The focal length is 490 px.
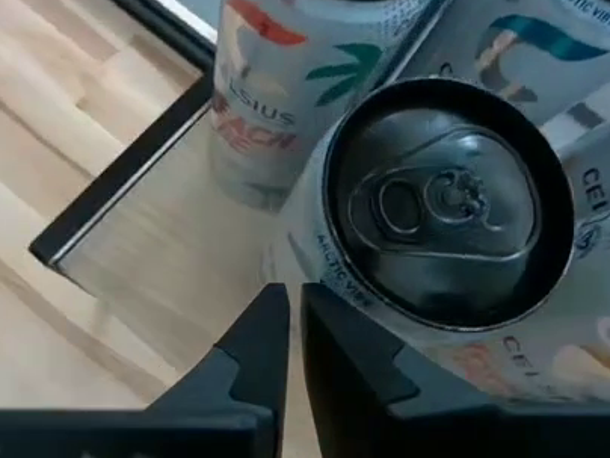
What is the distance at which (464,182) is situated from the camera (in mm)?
113

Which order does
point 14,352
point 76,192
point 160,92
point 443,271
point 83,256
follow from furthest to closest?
point 160,92 > point 76,192 > point 14,352 > point 83,256 > point 443,271

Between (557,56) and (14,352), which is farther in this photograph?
(14,352)

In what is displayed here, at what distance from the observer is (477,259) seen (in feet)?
0.36

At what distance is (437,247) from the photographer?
10.9cm

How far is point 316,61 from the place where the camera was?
0.13 meters

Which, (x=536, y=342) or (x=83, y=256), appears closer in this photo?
(x=536, y=342)

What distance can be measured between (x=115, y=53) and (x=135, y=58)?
0.69 inches

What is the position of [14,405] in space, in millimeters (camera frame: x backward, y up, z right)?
(-332, -127, -208)

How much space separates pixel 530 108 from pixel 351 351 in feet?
0.41

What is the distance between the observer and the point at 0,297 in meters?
0.35

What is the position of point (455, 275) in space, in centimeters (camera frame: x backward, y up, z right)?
(-10.7, -1.0, 3.1)

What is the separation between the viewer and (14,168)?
1.219 ft

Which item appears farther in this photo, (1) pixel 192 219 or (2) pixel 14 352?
(2) pixel 14 352

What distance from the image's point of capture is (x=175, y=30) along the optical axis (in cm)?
42.0

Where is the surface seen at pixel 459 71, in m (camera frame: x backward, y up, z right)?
(-0.168, 0.052, 0.051)

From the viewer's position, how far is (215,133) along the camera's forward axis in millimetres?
214

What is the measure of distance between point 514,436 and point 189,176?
0.23 m

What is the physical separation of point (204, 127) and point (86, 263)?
3.65 inches

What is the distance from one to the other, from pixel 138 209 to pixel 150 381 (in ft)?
0.57

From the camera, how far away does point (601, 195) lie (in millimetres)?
173

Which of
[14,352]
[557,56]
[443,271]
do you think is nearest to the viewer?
[443,271]

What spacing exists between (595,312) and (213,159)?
17.0 centimetres
